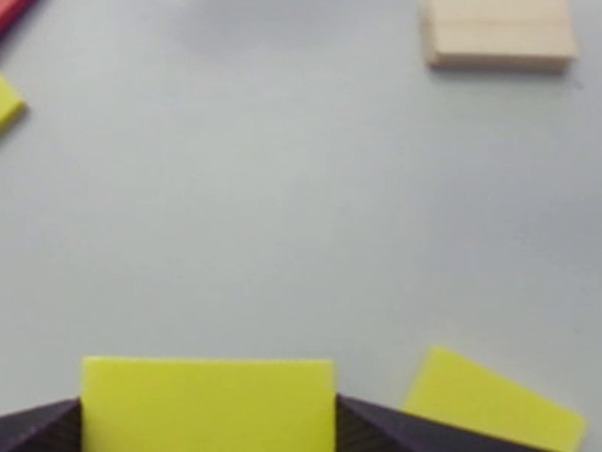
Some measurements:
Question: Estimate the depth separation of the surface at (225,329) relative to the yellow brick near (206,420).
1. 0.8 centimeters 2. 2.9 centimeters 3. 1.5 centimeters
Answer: 2

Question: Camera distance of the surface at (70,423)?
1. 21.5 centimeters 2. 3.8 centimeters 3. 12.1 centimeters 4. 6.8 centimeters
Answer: 3

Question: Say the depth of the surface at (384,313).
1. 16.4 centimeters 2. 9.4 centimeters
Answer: 1

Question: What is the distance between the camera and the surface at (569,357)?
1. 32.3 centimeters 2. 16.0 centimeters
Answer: 2

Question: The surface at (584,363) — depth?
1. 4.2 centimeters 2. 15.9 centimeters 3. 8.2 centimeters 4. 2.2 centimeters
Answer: 2

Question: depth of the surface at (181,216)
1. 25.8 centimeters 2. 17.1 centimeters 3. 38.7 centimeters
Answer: 2

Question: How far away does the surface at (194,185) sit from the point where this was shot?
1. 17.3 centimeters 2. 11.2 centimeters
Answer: 1

